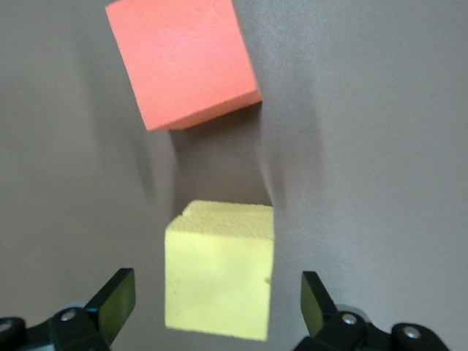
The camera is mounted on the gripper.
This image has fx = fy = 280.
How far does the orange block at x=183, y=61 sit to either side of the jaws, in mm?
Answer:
Left 14 millimeters.
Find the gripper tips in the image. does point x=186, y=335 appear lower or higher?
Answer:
Lower.
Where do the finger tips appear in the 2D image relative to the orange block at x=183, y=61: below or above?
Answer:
Below.
